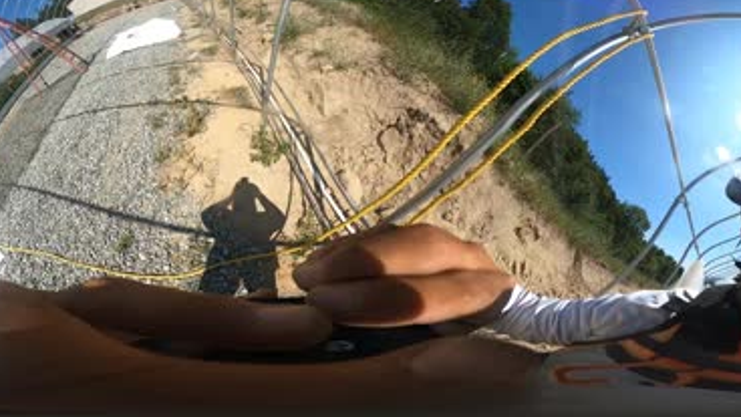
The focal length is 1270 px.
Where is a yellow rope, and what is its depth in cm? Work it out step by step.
Position in the image: (363, 210)
Endpoints: (13, 252), (641, 11)
Apparent size = sqrt((641 - 13)^2 + (252 - 11)^2) = 673 px
Physical size ≈ 250.0 cm
Depth = focal length * physical size / apparent size = 1270 * 250.0 / 673 = 471.8 cm
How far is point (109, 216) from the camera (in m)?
4.633
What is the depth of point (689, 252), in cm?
501.4
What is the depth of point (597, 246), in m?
4.914
